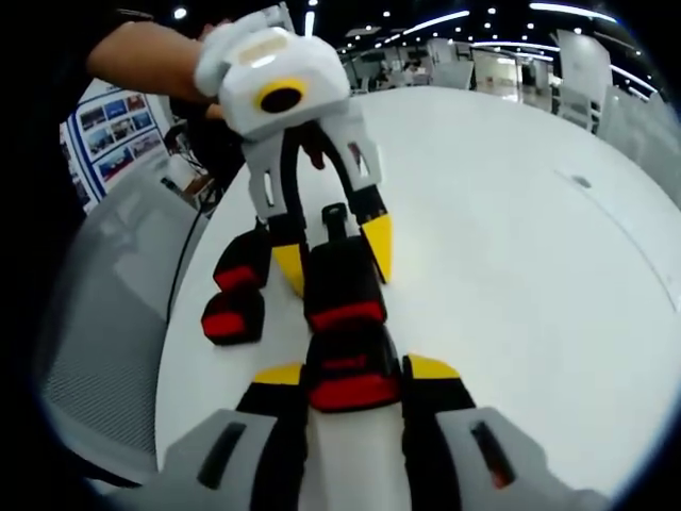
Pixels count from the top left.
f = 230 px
Measured from the camera, the spot at pixel 203,377 is 5.8 inches away.
Between the spot at pixel 511,360 and the spot at pixel 305,330, the lens is nearest to the spot at pixel 511,360.
Measured in 3D, the distance from the spot at pixel 173,257 to the spot at pixel 305,330 is 10.5 inches.
Seen from the camera, the spot at pixel 215,350 lies at a depth of 6.4 inches.
Between the spot at pixel 502,330 and the spot at pixel 430,171, the one that comes first in depth is the spot at pixel 502,330.
